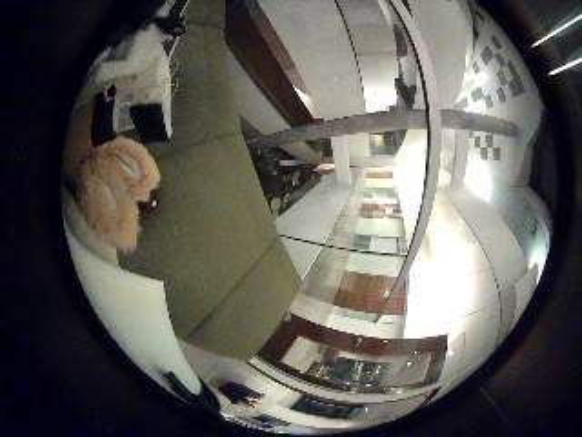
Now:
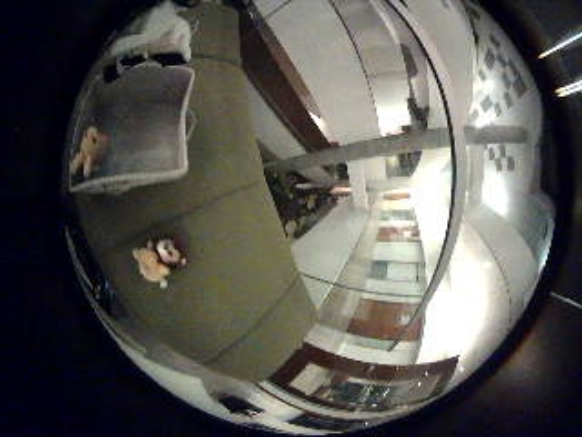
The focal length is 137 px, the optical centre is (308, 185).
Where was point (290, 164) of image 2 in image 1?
[273, 139]
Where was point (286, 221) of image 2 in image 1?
[271, 198]
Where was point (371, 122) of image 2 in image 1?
[357, 99]
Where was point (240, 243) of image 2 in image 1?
[216, 193]
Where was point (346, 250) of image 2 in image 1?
[329, 223]
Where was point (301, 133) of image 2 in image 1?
[284, 108]
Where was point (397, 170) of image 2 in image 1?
[381, 148]
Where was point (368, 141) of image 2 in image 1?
[352, 117]
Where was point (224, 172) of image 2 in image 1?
[202, 120]
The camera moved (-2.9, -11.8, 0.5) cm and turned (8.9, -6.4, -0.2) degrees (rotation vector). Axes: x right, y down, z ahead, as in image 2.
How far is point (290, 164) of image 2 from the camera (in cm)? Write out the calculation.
In image 1: (273, 139)
Lens distortion: small
Corrected for the turn = (273, 139) rotated by (-8.9, 6.4, 0.2) degrees = (290, 162)
Shift in y = 162 - 164 = -2 px, too small to triangulate
Depth ≈ 597.5 cm
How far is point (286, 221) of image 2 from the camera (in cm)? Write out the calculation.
In image 1: (271, 198)
Lens distortion: small
Corrected for the turn = (271, 198) rotated by (-8.9, 6.4, 0.2) degrees = (286, 219)
Shift in y = 219 - 221 = -2 px, too small to triangulate
Depth ≈ 657.8 cm
